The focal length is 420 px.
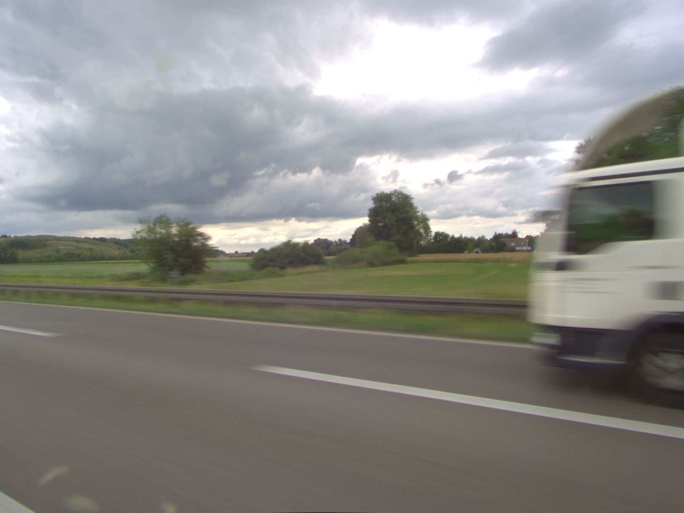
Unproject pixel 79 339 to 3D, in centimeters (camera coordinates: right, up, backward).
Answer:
(-551, -168, -850)

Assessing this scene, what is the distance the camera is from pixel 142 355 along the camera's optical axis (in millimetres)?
6926

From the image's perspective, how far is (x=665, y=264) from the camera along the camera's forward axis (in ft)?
14.6

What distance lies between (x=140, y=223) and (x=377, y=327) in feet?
158

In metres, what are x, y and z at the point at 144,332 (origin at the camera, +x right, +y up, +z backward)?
(-4.48, -1.67, -9.28)

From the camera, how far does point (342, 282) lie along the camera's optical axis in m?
34.1

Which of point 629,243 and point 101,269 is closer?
point 629,243

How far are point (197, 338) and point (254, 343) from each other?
1.40 metres

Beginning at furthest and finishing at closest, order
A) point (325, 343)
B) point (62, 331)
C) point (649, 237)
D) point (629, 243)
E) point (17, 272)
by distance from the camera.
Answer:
point (17, 272), point (62, 331), point (325, 343), point (649, 237), point (629, 243)

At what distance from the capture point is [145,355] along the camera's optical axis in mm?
6947

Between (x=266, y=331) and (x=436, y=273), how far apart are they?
38.6 metres

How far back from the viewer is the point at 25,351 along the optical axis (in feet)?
23.7

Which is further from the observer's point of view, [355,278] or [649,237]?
[355,278]

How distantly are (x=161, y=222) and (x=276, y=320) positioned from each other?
47183 mm

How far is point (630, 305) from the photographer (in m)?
4.62

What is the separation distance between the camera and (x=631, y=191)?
15.1 feet

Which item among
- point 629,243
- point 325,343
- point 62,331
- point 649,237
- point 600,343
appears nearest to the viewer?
point 629,243

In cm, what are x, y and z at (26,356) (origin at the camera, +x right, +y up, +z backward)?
(-537, -164, -684)

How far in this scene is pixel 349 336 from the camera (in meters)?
8.78

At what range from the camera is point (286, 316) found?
1134 cm

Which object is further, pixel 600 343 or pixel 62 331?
pixel 62 331

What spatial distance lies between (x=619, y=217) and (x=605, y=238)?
36cm

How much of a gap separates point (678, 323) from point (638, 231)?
3.13 feet
